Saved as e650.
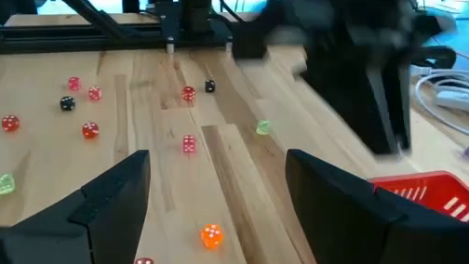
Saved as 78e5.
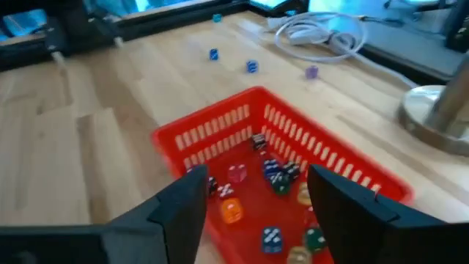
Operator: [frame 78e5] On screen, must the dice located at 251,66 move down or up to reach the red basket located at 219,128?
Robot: Down
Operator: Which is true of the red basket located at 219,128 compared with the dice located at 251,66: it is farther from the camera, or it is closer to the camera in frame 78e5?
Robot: Closer
